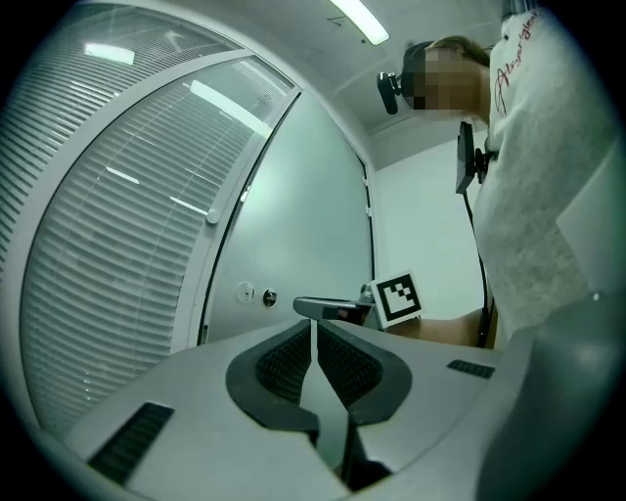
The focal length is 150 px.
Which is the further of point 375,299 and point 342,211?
point 342,211

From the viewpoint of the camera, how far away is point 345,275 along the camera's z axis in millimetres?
674

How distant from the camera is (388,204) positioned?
126.9 cm

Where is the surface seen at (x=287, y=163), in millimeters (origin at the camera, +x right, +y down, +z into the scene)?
(-96, -327, 514)

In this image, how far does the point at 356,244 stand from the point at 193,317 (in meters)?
0.775

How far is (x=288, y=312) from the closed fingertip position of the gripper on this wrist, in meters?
0.347

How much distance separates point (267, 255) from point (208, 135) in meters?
0.407

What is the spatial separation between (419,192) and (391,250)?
58.8 centimetres

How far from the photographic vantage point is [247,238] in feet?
1.211

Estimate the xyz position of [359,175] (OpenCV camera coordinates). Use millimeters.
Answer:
(382, -599, 1098)

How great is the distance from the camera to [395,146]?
1613 mm

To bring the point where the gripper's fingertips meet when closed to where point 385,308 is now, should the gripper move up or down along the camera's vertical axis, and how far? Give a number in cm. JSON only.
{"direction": "down", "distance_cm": 2.5}

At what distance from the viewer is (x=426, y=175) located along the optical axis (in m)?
1.055

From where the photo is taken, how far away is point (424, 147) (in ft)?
4.274

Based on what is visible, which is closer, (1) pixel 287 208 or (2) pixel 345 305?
(2) pixel 345 305

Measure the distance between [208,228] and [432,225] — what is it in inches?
52.00

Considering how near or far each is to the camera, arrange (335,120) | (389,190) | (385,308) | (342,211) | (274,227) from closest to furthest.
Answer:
(385,308), (274,227), (342,211), (335,120), (389,190)

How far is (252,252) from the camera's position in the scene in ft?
1.225

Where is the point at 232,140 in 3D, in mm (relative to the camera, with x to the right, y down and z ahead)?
(-250, -341, 367)

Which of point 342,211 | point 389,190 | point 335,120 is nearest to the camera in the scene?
point 342,211

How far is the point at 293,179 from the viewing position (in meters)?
0.528

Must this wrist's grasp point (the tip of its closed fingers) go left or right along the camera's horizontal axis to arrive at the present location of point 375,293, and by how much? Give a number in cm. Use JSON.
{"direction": "right", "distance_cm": 7.6}

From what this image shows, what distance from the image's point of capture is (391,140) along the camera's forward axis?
1.686m

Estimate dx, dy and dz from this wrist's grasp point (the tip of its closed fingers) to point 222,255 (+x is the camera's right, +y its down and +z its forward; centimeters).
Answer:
(-21.7, -3.8, 20.3)

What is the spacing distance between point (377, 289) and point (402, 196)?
4.444 ft

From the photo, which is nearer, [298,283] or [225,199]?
[225,199]

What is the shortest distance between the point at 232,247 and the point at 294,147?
1.672ft
